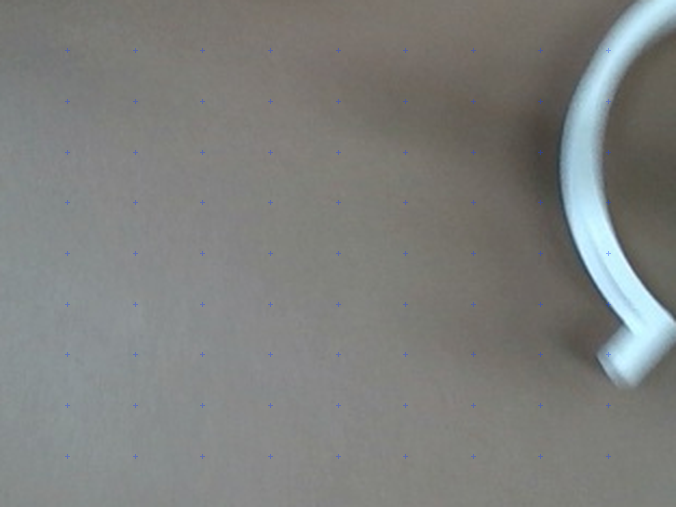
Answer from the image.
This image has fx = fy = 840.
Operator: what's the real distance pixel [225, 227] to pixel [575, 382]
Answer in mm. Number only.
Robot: 138
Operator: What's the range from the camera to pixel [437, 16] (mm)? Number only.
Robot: 320
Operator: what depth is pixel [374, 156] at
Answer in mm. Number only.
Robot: 312
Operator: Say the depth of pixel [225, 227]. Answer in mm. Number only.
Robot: 313
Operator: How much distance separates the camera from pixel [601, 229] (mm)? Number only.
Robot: 287
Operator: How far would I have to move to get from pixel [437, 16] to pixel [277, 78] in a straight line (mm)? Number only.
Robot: 66
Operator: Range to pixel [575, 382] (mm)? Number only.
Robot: 291
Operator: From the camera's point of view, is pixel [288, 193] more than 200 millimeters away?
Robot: yes
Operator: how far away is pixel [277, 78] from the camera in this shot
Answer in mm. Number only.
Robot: 321
